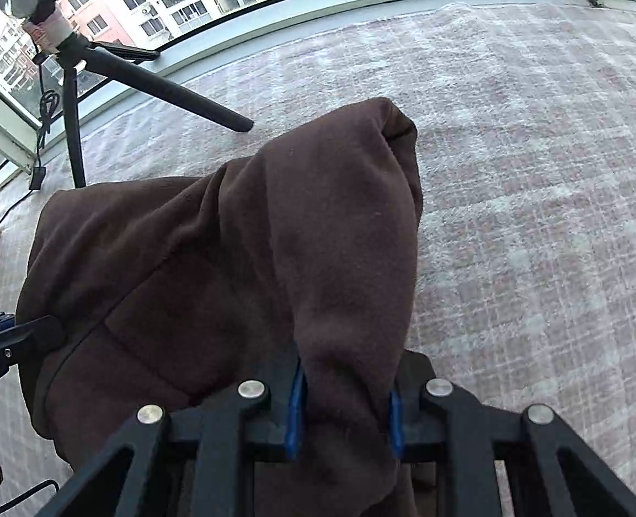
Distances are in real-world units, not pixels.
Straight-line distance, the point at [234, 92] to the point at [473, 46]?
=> 227 mm
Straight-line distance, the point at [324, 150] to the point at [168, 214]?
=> 81 mm
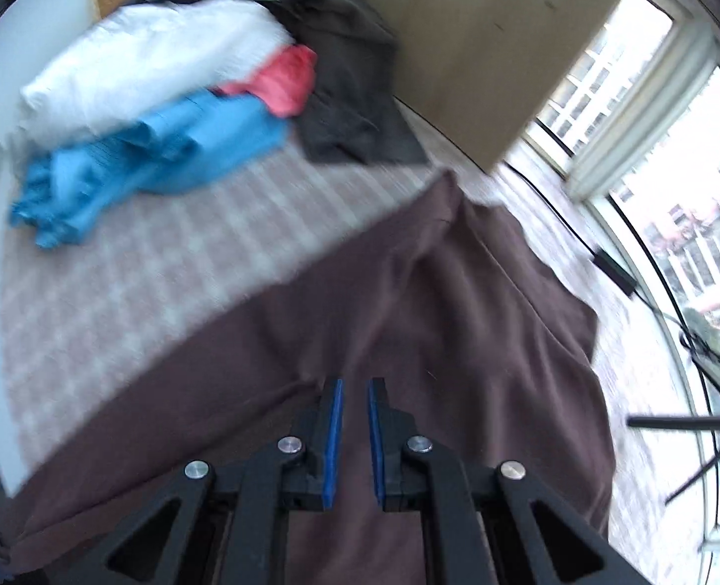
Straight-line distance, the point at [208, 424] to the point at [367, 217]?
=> 183 mm
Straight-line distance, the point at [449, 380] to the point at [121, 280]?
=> 248 mm
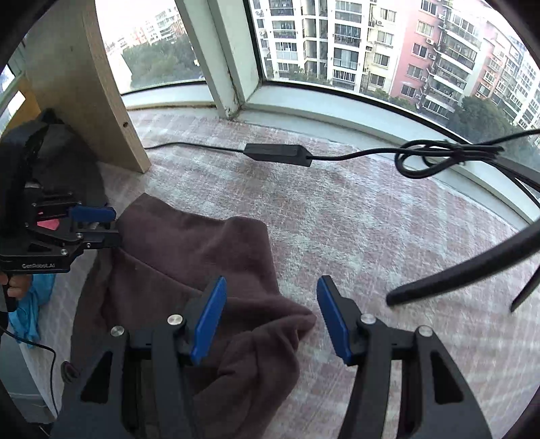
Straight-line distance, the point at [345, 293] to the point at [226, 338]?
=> 96 mm
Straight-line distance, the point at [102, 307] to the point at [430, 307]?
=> 320 mm
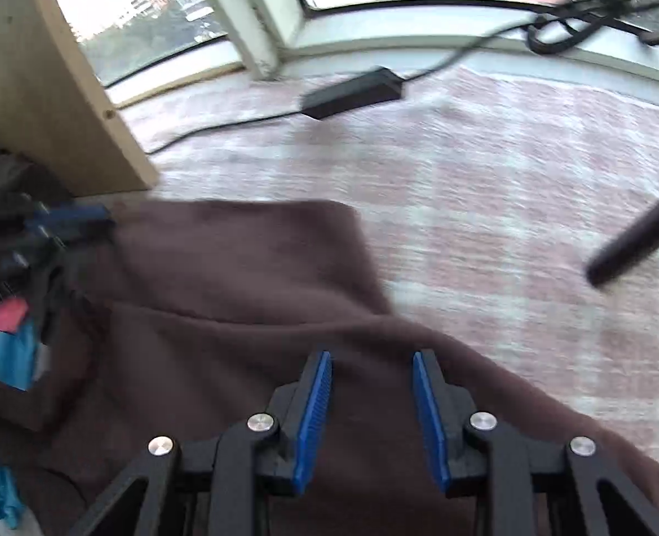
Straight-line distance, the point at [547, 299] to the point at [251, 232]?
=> 168 mm
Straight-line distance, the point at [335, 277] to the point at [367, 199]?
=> 49 mm
